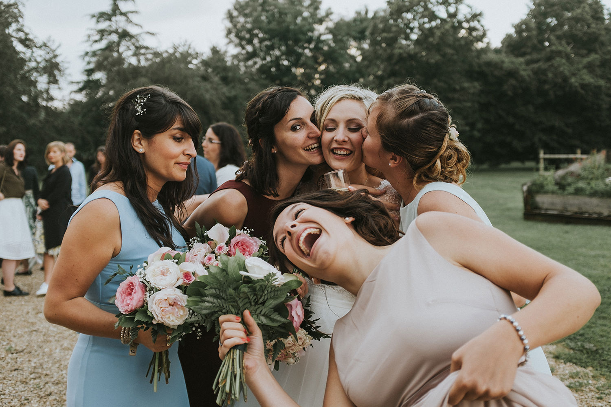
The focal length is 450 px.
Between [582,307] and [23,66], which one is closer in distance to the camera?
[582,307]

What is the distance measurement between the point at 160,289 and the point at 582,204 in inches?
594

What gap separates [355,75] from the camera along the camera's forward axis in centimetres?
4484

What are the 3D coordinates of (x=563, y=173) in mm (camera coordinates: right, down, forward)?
(9368, -1100, 16391)

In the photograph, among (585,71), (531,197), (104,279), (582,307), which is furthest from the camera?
(585,71)

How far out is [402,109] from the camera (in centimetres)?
260

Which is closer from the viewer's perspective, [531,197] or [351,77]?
[531,197]

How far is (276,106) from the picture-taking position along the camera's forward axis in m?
3.18

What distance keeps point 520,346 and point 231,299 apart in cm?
107

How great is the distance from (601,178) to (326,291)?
15.9 m

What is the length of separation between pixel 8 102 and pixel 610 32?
168 feet

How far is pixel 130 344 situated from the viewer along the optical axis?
210 centimetres

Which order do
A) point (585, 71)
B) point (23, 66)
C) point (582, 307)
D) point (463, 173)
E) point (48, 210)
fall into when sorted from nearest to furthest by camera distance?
point (582, 307) → point (463, 173) → point (48, 210) → point (23, 66) → point (585, 71)

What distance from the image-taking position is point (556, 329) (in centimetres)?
137

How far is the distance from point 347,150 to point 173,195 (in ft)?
3.95

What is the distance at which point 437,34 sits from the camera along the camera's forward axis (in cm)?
3878

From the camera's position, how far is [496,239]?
61.2 inches

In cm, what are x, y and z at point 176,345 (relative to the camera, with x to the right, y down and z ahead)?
(-70, 78, 247)

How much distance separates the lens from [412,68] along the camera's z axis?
40.5 m

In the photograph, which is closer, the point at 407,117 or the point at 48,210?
the point at 407,117

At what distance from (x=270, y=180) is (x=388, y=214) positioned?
4.39 feet

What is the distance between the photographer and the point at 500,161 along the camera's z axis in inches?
1786

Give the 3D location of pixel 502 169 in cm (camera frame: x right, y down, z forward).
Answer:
(1808, -308, 4144)
